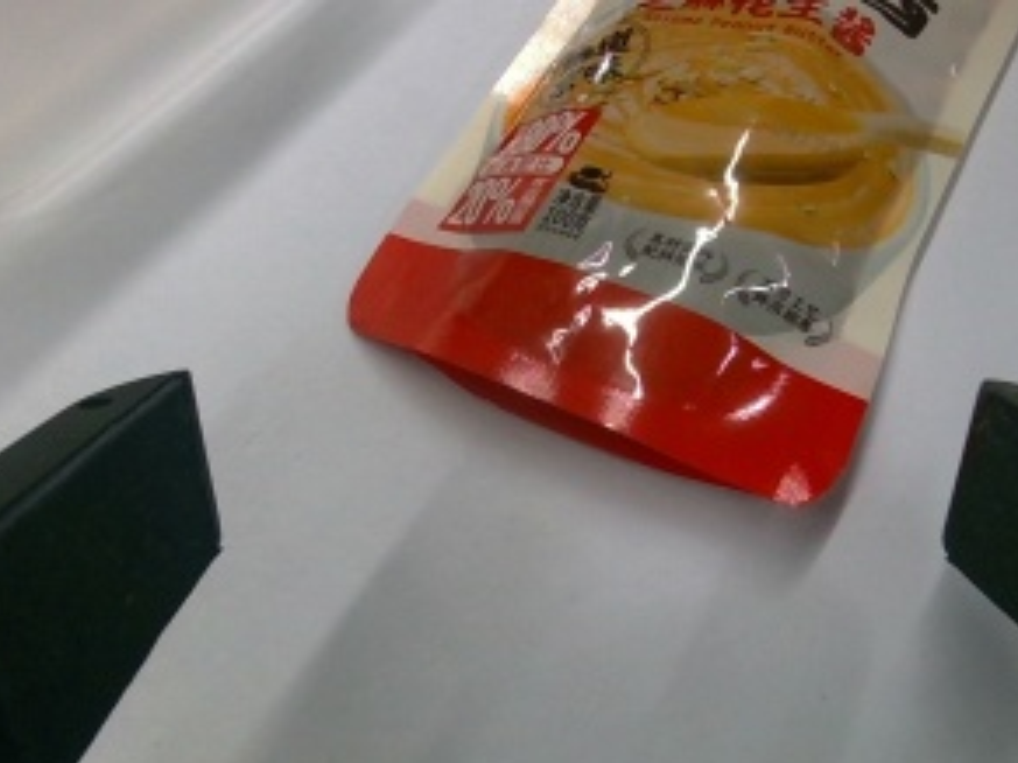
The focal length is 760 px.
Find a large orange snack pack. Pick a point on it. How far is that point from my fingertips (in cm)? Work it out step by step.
Where the fingertips would meet: pixel (596, 433), depth ~ 11.2 cm
Large orange snack pack: pixel (645, 260), depth ~ 11.9 cm
Forward = object depth - fingertip depth = 11.9 - 11.2 = 0.7 cm
Right of the fingertips ~ 0.8 cm
Down from the fingertips ~ -2.7 cm
Straight-line distance = sqrt(forward**2 + right**2 + down**2) = sqrt(0.7**2 + 0.8**2 + (-2.7)**2) = 2.9 cm
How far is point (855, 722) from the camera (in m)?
0.104
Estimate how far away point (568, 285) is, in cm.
12.1
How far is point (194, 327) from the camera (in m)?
0.151
